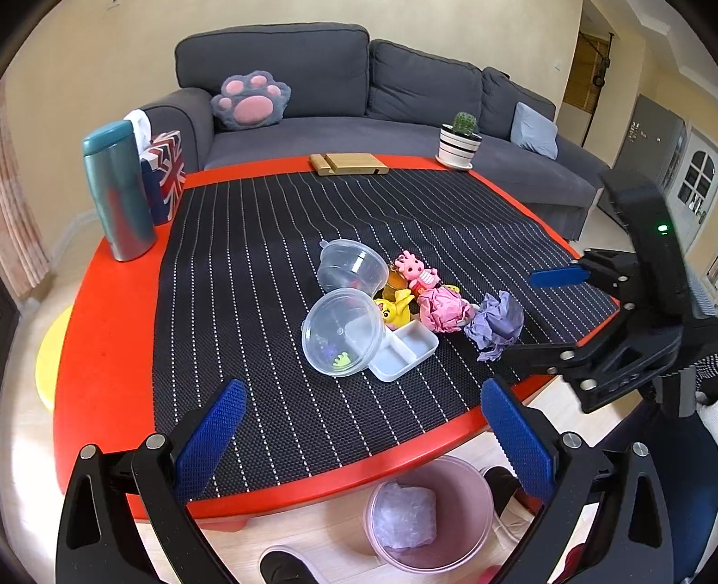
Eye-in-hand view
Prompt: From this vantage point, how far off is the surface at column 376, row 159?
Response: 49.7 centimetres.

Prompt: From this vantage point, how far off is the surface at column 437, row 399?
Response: 19.2 centimetres.

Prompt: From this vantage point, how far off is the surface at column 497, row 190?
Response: 53.3 centimetres.

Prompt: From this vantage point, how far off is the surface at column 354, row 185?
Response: 43.1 centimetres.

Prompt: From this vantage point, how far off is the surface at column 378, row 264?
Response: 22.0 centimetres.

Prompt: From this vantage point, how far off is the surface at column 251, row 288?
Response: 24.7 centimetres.

